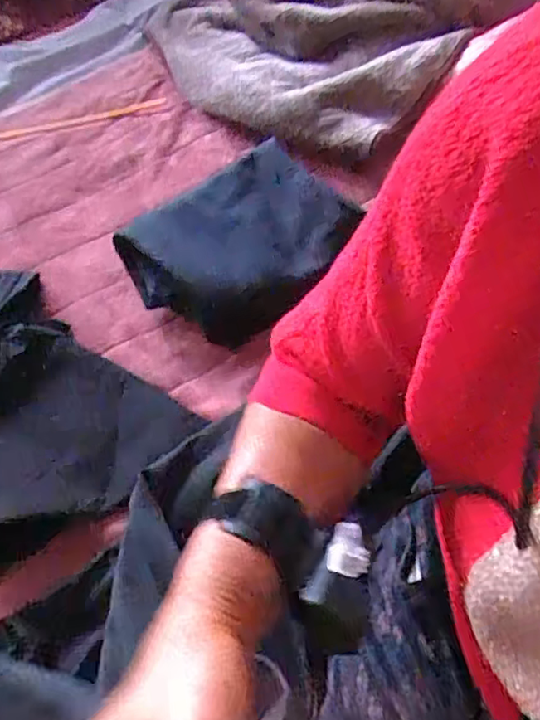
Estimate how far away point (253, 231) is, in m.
0.800
